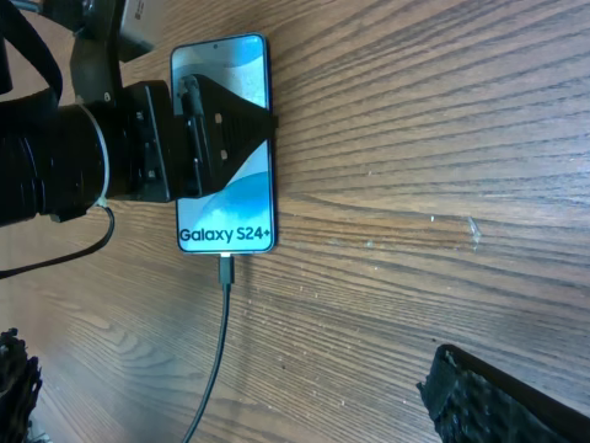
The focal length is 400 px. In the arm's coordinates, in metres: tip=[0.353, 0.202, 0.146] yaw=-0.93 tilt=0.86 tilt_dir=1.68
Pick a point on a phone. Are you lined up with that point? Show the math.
Phone: at (224, 220)
Going straight down, the gripper lands at: (454, 281)
Error right in the picture ≈ -0.150 m
Error up in the picture ≈ 0.026 m
Picture right, in the arm's axes = (cos(yaw), sin(yaw)) = (cos(-0.93), sin(-0.93)) = (0.598, -0.802)
Picture up, in the arm's axes = (-sin(yaw), cos(yaw)) = (0.802, 0.598)
Move = error right × picture right + error up × picture up = -0.150 × (0.598, -0.802) + 0.026 × (0.802, 0.598) = (-0.069, 0.136) m
Goal = tip + move = (0.353, 0.202) + (-0.069, 0.136) = (0.284, 0.338) m
Distance to move = √((-0.069)² + 0.136²) = 0.153 m
Lined up (within 0.02 m)? 0.153 ≥ 0.02, so no
